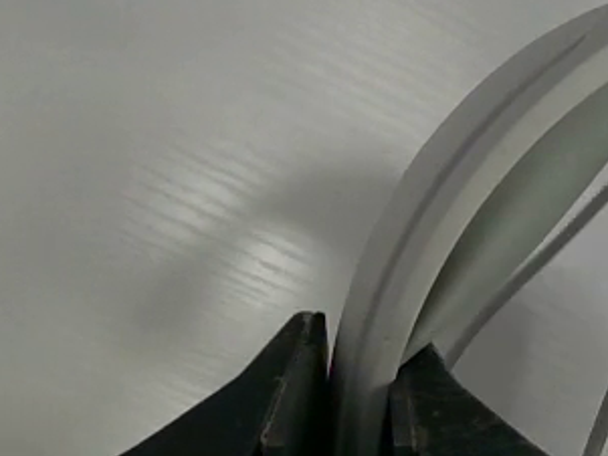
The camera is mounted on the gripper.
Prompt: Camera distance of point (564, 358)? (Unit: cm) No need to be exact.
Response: It's 27 cm away.

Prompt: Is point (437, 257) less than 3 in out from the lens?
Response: no

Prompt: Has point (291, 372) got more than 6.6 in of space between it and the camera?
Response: no

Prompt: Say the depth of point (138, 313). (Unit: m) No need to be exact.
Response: Its depth is about 0.23 m.

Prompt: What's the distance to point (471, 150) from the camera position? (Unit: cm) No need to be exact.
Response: Roughly 11 cm.

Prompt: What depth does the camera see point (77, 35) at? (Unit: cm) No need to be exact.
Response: Close to 23 cm.

